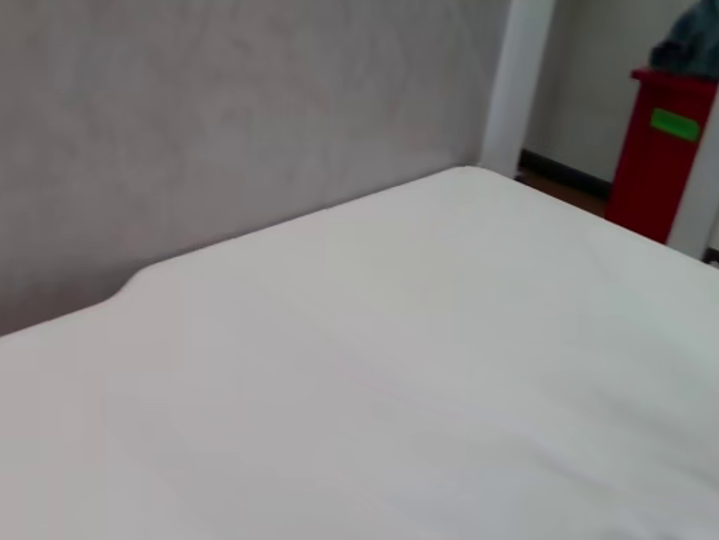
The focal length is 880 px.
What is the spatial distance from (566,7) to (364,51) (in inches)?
96.74

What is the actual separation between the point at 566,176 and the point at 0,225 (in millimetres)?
2799

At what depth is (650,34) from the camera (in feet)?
9.175

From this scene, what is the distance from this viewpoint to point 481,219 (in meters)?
0.795

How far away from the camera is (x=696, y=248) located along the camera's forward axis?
2125mm

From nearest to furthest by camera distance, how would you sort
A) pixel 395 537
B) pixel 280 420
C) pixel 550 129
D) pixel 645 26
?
1. pixel 395 537
2. pixel 280 420
3. pixel 645 26
4. pixel 550 129

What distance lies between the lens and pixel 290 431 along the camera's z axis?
1.647 feet

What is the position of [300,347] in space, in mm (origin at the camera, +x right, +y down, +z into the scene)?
(-39, 51, 579)

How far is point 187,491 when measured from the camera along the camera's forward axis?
45.1 cm

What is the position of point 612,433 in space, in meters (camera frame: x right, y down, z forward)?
(0.151, 0.098, 0.541)

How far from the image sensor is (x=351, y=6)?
0.701 m

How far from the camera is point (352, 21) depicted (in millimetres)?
709

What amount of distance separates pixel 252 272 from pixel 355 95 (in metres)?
0.192

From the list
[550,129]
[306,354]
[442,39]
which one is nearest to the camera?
[306,354]

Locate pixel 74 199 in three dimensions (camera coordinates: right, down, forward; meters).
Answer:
(-0.187, -0.046, 0.573)

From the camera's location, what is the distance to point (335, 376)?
21.83 inches

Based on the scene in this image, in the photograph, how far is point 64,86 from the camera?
0.533 meters

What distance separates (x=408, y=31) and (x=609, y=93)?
7.700ft

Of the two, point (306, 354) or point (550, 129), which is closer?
point (306, 354)

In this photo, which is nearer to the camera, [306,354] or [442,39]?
[306,354]

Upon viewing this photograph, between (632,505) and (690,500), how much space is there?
3.6 centimetres

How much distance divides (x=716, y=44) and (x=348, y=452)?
1.844 meters
